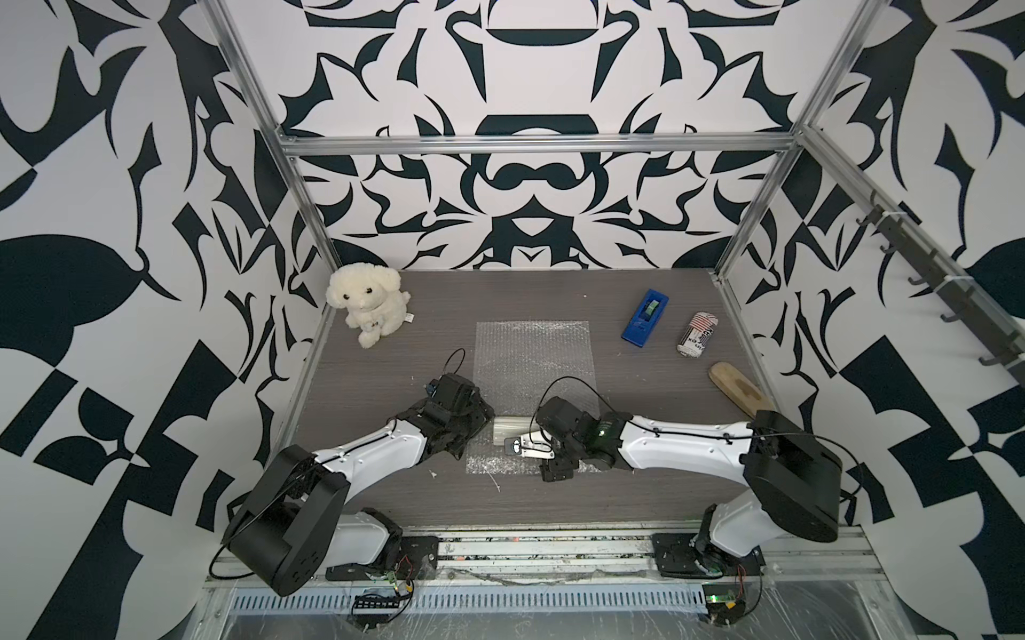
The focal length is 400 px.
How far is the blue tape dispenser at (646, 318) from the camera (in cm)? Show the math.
Physical span ~ 15.5 cm
Edges: (631, 343), (660, 293)
Span in pixels = sqrt((660 - 631)**2 + (343 - 293)**2) = 58 px
Depth = focal length * physical span / span in pixels = 400 * 15.5 / 58 = 106.9 cm
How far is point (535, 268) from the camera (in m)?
1.258
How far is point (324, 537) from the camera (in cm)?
44.2
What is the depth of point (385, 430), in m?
0.587
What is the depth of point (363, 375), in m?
1.039
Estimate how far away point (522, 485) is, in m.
0.845
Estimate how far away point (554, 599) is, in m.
0.717
